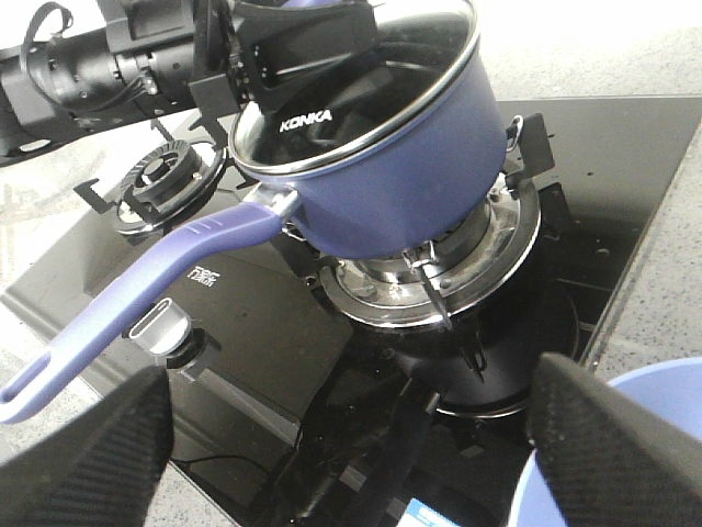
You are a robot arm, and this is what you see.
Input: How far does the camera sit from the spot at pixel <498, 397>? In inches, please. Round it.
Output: Close to 12 inches.
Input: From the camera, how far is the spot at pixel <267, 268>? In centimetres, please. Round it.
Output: That's 50 centimetres.
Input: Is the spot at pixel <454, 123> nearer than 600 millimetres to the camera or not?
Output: yes
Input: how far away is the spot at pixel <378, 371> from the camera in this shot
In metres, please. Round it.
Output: I'd say 0.36 metres.
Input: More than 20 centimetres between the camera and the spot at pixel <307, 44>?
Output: yes
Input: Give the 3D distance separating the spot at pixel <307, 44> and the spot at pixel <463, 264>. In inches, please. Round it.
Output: I'd say 7 inches.
